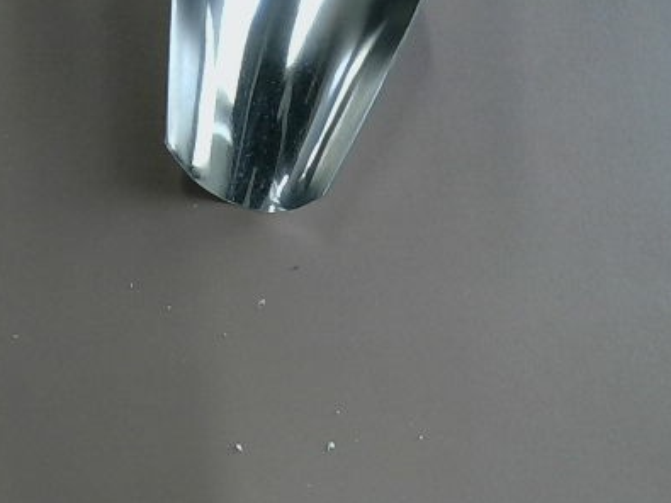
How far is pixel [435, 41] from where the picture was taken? Around 34.1 centimeters
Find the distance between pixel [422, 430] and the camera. Around 33.2 centimeters
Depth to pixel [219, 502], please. Around 32.9 centimeters
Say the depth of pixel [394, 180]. Around 33.7 centimeters
